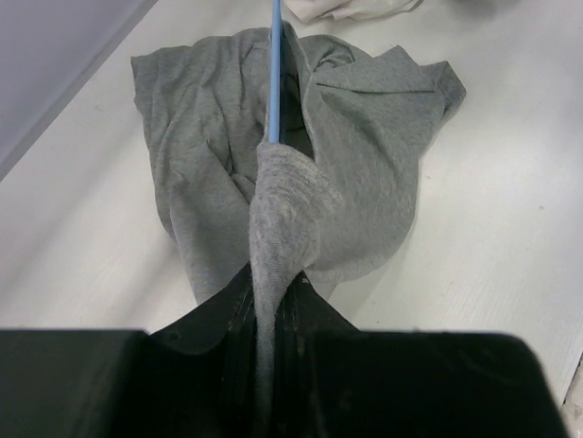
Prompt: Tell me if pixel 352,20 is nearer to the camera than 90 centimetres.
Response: yep

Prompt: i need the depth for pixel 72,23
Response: It's 50.2 centimetres away.

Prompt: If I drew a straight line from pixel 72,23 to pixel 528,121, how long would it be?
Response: It's about 61.7 centimetres.

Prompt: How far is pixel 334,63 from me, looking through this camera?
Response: 48.6 centimetres, roughly.

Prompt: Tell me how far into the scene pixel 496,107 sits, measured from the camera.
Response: I'd estimate 47.3 centimetres.

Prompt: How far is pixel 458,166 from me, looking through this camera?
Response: Approximately 45.2 centimetres.

